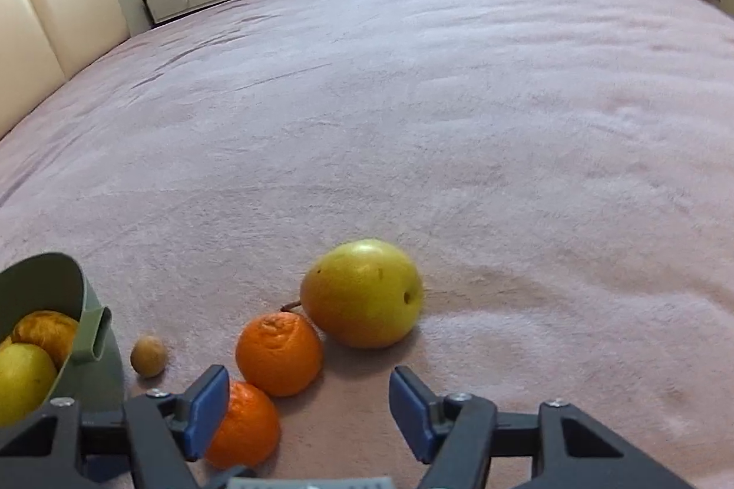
- closer: the orange near x=279, y=350 or the pink bedspread near x=570, y=140: the orange
- viewer distance to the small brown fruit near x=148, y=356: 271 millimetres
- required jaw opening for the orange near x=279, y=350: 47 millimetres
- d(the small brown fruit near x=148, y=356, the pink bedspread near x=570, y=140): 380 millimetres
